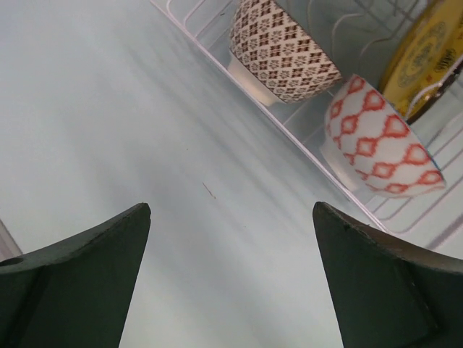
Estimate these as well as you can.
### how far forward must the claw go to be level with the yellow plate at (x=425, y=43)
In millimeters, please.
Approx. 149 mm.

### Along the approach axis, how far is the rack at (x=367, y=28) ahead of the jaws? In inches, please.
Approx. 9.8 in.

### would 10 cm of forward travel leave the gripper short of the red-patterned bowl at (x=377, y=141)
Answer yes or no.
No.

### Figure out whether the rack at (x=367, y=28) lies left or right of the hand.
Right.

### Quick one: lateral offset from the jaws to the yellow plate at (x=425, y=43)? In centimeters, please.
Right 16.0 cm.

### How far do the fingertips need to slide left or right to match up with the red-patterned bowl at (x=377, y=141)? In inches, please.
Right 4.0 in.

